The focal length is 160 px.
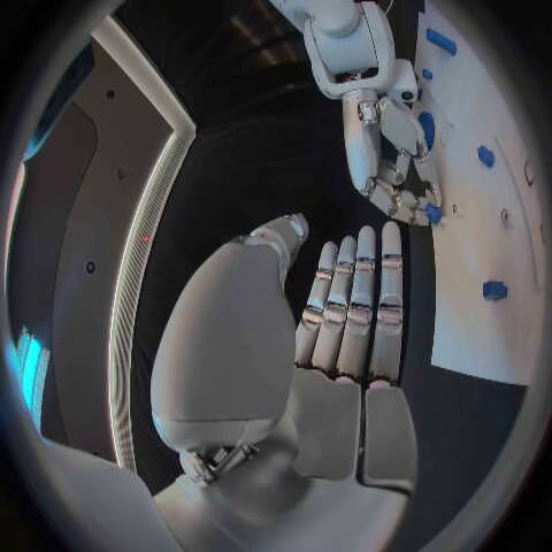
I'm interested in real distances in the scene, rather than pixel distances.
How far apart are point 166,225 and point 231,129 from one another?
75.5 cm

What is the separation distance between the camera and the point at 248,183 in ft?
2.363

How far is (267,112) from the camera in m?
0.864

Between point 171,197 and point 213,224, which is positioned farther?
point 171,197

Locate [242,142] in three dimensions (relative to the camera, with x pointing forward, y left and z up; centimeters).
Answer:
(85.5, 23.6, 69.0)

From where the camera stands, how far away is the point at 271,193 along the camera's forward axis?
0.650 metres

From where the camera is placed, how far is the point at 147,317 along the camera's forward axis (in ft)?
2.523

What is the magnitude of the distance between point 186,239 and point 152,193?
2.052 ft

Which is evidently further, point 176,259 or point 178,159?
point 178,159

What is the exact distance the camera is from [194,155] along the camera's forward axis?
1.066m

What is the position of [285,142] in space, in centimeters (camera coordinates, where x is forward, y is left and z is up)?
(70.8, -3.7, 56.1)

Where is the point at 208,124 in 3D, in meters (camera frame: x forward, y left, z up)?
(1.172, 0.686, 1.184)

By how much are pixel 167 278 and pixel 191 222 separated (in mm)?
298

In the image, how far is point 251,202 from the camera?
2.227 feet

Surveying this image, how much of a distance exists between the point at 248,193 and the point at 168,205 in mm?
785

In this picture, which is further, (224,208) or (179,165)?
(179,165)

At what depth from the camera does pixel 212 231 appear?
2.364 ft

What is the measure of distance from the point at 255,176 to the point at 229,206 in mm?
178

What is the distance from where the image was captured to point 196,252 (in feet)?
2.383

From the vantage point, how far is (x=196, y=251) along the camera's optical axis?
72.7cm

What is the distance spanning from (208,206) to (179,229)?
0.781ft
